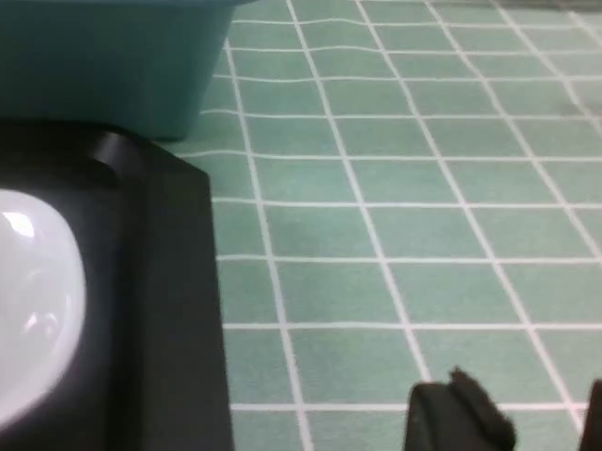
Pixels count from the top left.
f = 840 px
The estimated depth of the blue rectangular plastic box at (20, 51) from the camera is 35.7 centimeters.
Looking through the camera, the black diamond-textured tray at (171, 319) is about 28.3 centimeters away.
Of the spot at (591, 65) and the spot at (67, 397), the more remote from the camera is the spot at (591, 65).
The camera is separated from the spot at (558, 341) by 34.2 centimeters.
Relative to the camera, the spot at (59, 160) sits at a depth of 38.3 centimeters.
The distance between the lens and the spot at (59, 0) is 33.1 centimeters.
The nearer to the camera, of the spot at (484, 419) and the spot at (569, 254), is the spot at (484, 419).
